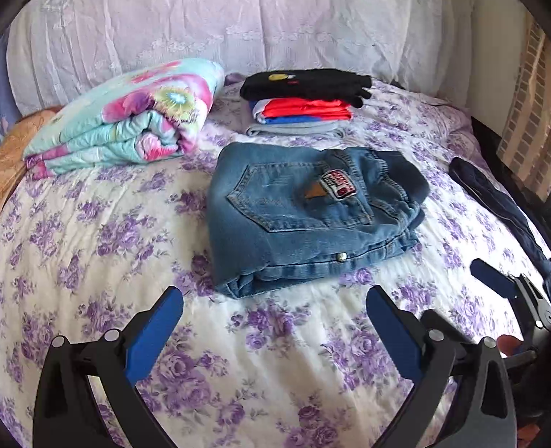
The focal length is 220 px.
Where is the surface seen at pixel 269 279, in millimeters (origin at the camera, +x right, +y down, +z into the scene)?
(-5, 48, 186)

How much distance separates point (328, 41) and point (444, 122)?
18.53 inches

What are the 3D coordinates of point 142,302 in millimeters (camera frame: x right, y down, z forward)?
(-112, 66, 155)

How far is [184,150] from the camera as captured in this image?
0.314 metres

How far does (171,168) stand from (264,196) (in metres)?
0.162

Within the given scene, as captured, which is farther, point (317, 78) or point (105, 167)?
point (317, 78)

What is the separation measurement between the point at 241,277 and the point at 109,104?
346 mm

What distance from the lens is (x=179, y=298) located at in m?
0.104

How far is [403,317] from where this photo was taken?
0.076m

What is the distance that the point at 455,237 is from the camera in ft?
0.867

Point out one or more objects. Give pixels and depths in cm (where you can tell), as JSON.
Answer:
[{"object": "dark garment", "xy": [500, 205]}, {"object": "rolled floral quilt", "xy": [128, 122], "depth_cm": 26.5}, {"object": "floral bedsheet", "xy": [95, 242], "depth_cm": 19.0}, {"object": "lace-covered headboard", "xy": [240, 32]}]

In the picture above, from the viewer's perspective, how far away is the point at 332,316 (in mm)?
181

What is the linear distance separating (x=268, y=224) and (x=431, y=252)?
221 mm

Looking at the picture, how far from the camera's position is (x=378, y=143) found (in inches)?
18.20

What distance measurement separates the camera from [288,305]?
0.184 metres

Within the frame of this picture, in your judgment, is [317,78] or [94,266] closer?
[94,266]

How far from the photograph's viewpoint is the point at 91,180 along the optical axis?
0.853ft

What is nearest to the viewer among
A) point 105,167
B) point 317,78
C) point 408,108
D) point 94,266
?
point 94,266
